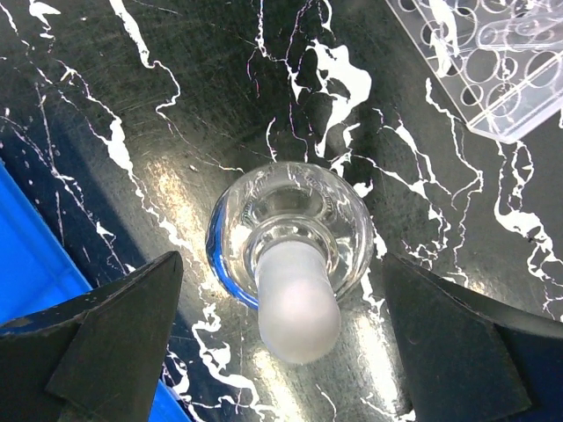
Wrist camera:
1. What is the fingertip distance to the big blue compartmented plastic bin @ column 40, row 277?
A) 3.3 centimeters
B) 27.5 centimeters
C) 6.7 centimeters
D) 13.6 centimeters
D) 13.6 centimeters
